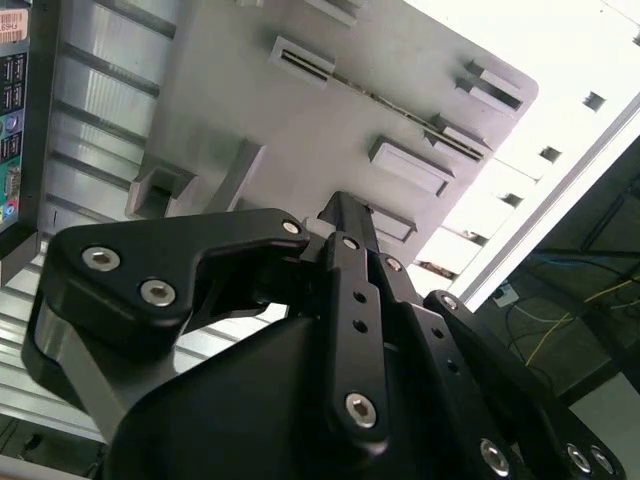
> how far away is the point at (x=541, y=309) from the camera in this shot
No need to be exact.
1385 mm
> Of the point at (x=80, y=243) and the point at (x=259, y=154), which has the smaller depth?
the point at (x=80, y=243)
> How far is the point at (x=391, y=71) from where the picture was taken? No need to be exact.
243 mm
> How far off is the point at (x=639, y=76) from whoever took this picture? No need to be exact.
245 mm
